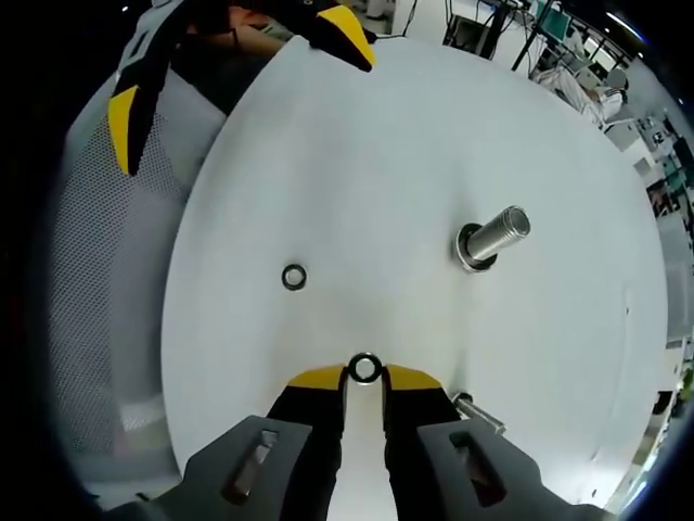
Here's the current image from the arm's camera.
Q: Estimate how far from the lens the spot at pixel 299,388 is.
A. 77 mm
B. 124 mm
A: A
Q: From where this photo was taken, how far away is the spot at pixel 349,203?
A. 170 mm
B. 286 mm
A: A
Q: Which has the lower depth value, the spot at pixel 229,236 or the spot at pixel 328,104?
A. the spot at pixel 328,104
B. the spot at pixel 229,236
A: B
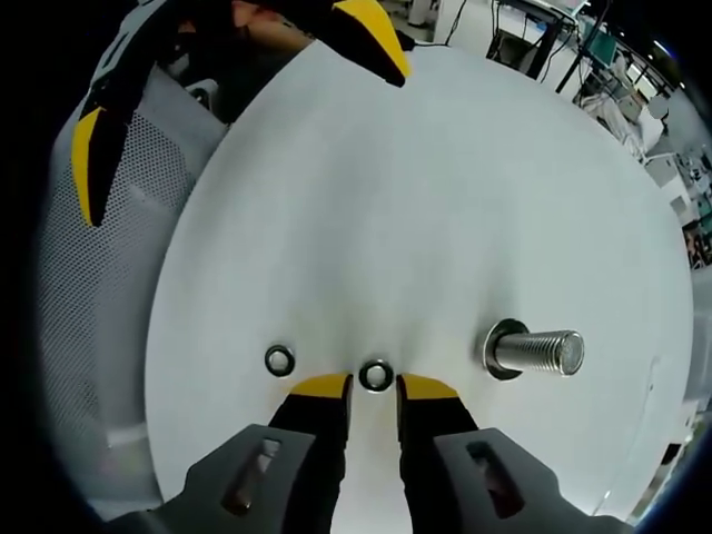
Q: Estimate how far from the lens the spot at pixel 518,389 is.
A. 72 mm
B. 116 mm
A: B
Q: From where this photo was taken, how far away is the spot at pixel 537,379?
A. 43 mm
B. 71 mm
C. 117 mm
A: C
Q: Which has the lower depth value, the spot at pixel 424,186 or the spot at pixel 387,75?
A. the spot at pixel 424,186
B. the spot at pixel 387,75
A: B
